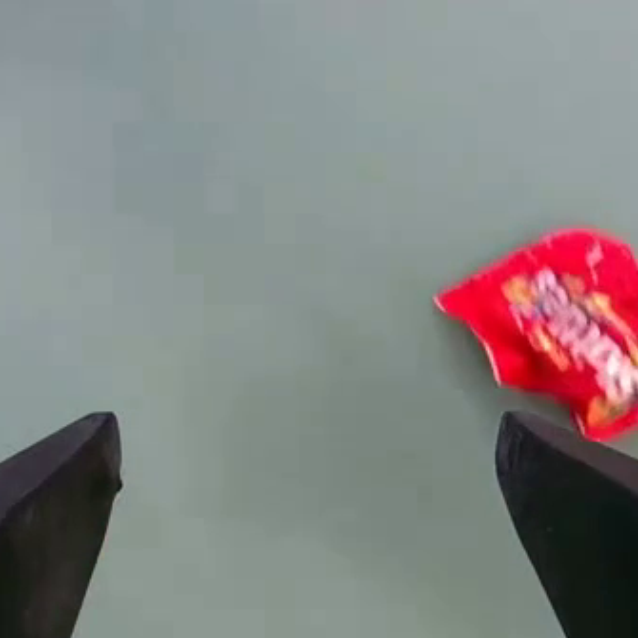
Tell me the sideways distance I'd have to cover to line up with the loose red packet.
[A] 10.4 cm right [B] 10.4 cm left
[A]
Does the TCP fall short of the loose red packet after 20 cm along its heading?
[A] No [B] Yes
[A]
